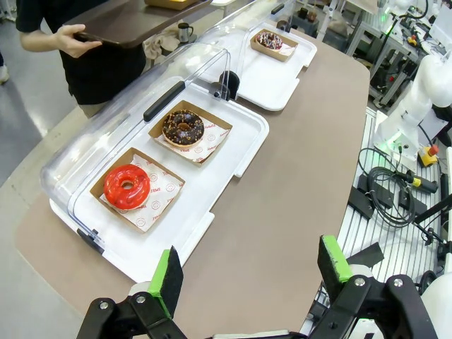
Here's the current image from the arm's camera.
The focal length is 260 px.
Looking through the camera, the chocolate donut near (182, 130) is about 54 centimetres away.
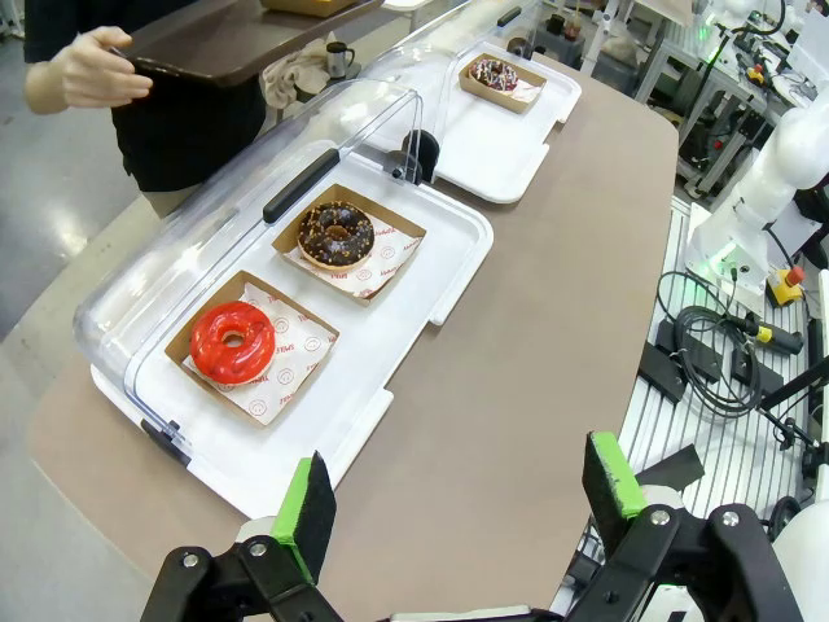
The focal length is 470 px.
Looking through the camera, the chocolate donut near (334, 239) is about 54 centimetres away.
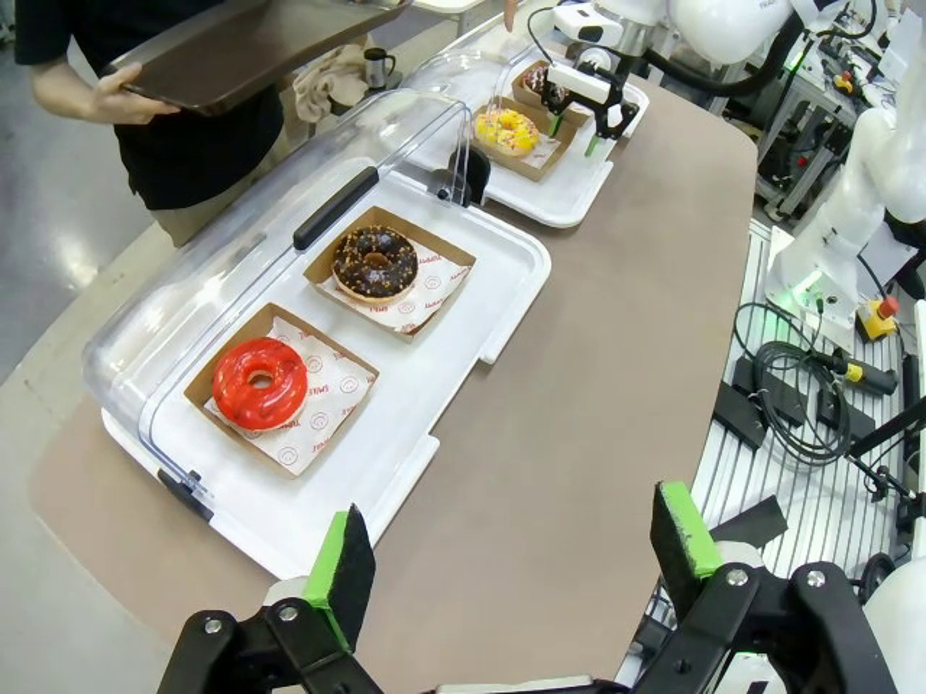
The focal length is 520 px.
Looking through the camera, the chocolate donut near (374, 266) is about 55 centimetres away.
